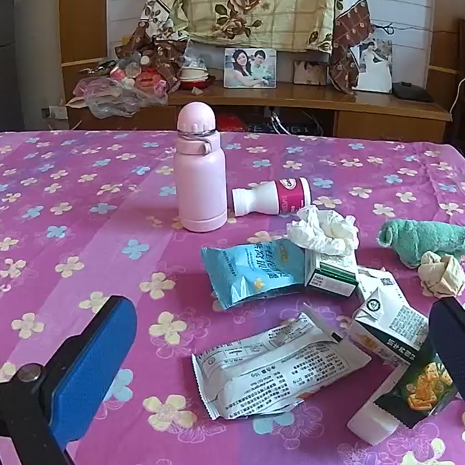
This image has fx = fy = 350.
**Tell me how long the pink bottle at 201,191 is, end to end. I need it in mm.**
170 millimeters

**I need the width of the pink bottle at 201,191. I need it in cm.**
6.5 centimeters

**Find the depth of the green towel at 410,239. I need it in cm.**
38.2 centimeters

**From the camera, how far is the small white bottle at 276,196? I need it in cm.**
48.0 centimeters

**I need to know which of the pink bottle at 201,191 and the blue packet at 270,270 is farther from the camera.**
the pink bottle

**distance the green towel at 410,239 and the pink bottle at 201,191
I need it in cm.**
26.3 centimeters

